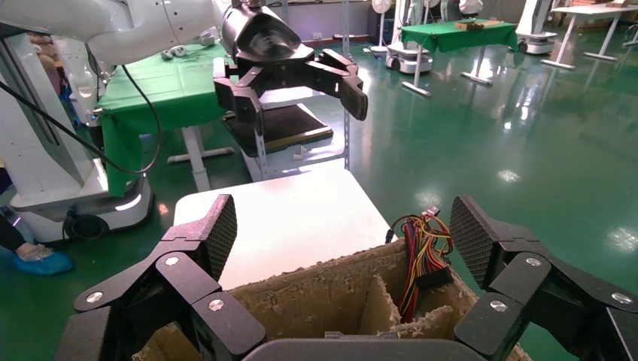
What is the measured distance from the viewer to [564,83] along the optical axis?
4.300 metres

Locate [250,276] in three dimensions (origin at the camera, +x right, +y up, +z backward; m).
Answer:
(-0.176, -0.230, -0.816)

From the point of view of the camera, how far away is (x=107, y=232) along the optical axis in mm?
1890

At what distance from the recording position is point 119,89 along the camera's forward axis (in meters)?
1.425

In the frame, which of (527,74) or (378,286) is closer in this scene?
(378,286)

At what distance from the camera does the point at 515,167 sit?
262.9cm

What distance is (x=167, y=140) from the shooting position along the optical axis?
117.89 inches

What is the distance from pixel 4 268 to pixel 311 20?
5.916 metres

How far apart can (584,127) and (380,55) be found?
11.446ft

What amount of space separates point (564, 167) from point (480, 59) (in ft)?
10.202

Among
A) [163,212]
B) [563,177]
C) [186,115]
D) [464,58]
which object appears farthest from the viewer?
[464,58]

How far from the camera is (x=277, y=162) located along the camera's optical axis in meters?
1.840

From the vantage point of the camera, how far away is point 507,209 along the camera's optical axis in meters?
2.194

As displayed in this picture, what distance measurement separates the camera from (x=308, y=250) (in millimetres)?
885

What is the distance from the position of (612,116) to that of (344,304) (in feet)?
13.834

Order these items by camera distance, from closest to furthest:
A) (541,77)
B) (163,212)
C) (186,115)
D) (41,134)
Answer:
(186,115)
(41,134)
(163,212)
(541,77)

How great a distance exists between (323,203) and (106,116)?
0.924m

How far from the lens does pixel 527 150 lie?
285.3 cm

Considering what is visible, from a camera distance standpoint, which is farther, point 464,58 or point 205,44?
point 464,58

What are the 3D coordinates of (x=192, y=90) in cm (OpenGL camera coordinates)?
(-53.3, 38.9, -135.5)

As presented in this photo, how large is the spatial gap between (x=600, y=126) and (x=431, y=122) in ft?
5.319

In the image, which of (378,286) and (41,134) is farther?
(41,134)

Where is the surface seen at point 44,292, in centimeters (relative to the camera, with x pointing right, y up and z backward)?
(-131.8, -51.5, -154.6)
